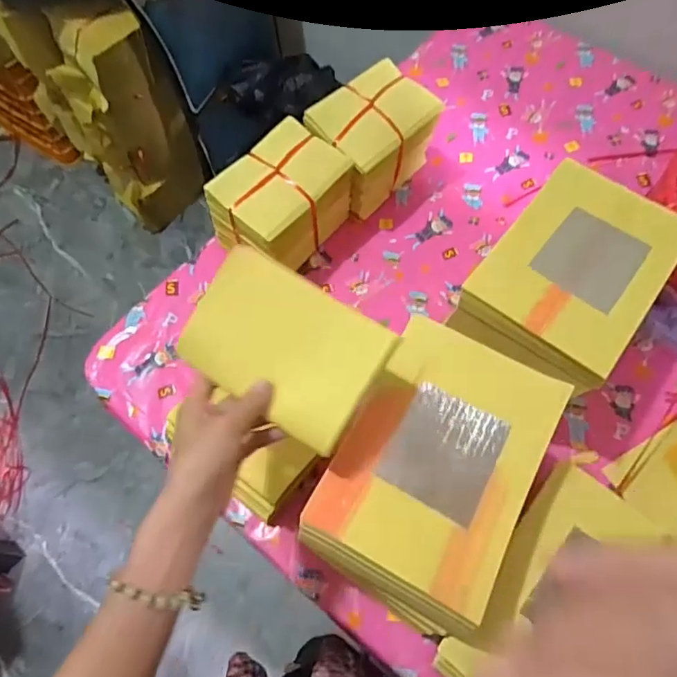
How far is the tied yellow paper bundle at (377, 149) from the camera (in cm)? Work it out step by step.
Edge pixels: (388, 59), (360, 219)
Real size ~ 24.0 cm
Size in the image = sqrt((388 - 360)**2 + (219 - 59)**2) = 162 px
Focal length ~ 530 px
Distance = focal length * real size / size in the image = 530 * 24.0 / 162 = 78.5 cm
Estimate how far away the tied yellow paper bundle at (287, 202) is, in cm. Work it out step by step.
Edge pixels: (228, 248), (331, 145)
Real size ~ 20.6 cm
Size in the image = sqrt((331 - 228)**2 + (248 - 145)**2) = 146 px
Distance = focal length * real size / size in the image = 530 * 20.6 / 146 = 74.8 cm
